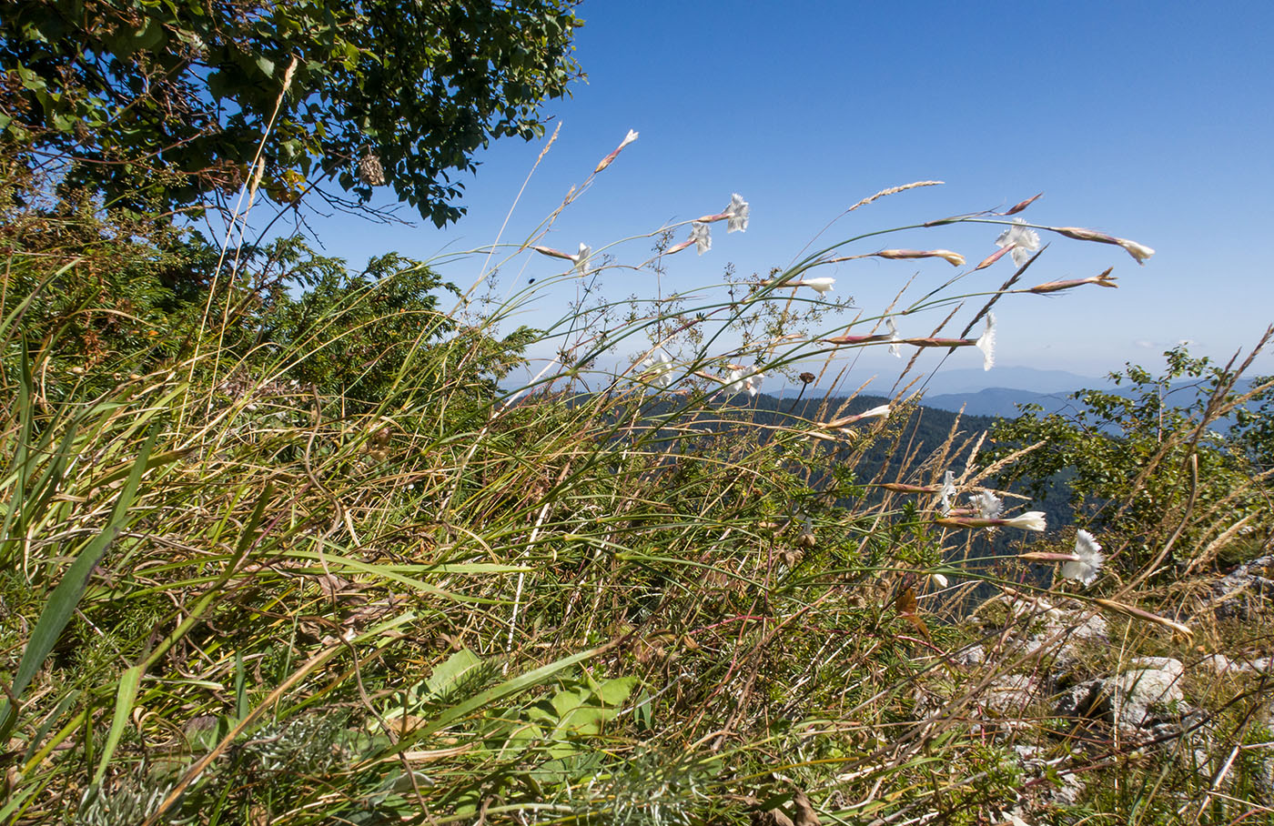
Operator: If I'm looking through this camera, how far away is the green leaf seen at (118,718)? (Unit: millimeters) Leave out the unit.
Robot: 267
